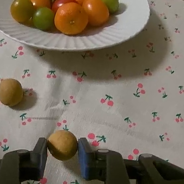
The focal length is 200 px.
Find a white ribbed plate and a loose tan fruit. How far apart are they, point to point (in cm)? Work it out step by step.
White ribbed plate: pixel (69, 43), depth ≈ 19.7 cm
Loose tan fruit: pixel (10, 92), depth ≈ 18.8 cm
Gap across the image ≈ 7.6 cm
Depth gap = 19.7 - 18.8 = 0.9 cm
Total distance = sqrt(gap across the image^2 + depth gap^2) = sqrt(7.6^2 + 0.9^2) = 7.7 cm
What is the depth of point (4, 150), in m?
0.179
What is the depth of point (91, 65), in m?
0.228
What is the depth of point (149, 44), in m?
0.249
